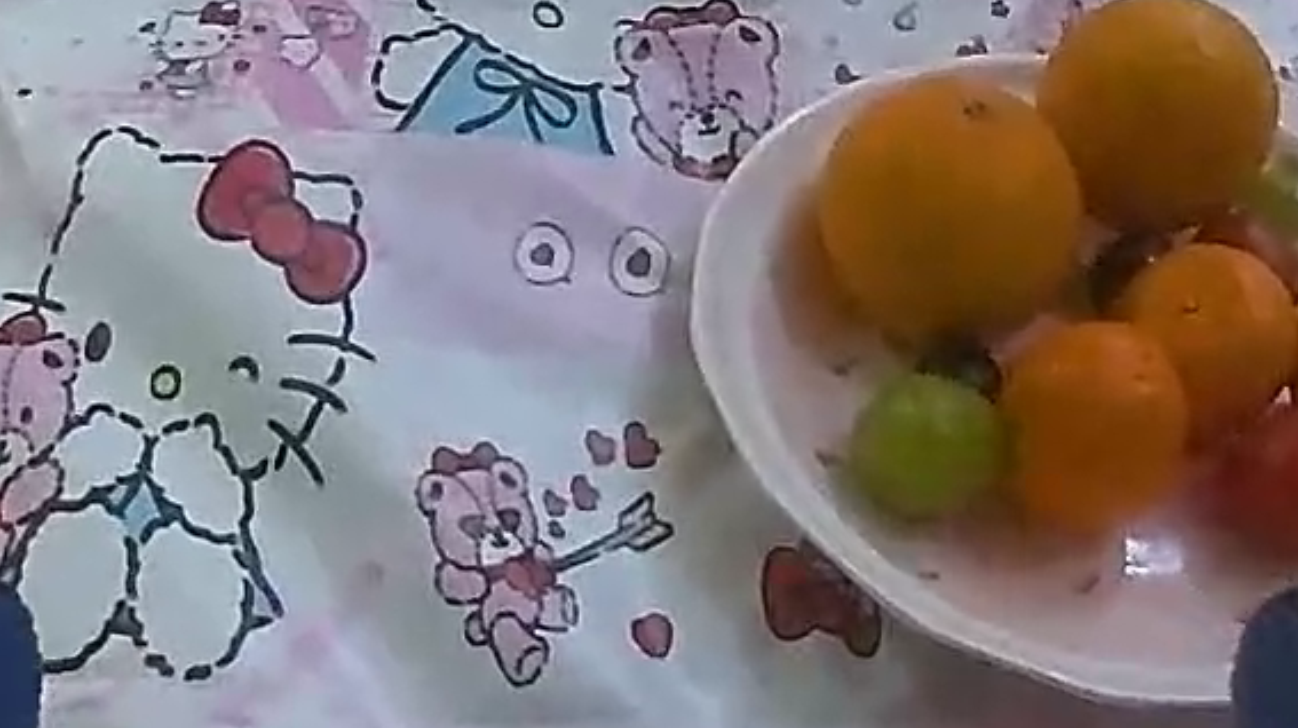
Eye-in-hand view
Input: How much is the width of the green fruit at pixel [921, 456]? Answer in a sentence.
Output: The green fruit at pixel [921, 456] is approximately 1.3 inches in width.
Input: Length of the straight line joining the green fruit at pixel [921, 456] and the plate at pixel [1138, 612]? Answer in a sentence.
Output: The segment joining the green fruit at pixel [921, 456] and the plate at pixel [1138, 612] has a length of 2.3 inches.
